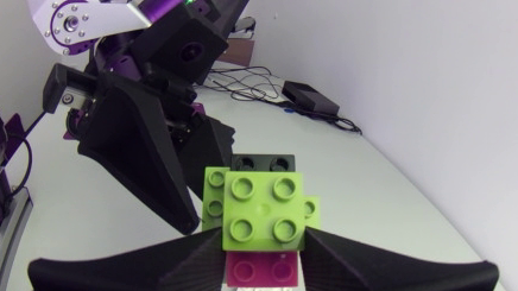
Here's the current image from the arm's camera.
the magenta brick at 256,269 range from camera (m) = 0.11
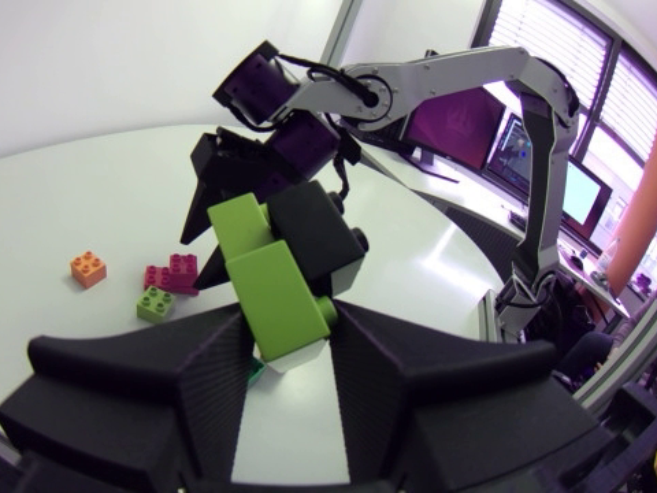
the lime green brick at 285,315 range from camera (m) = 0.08
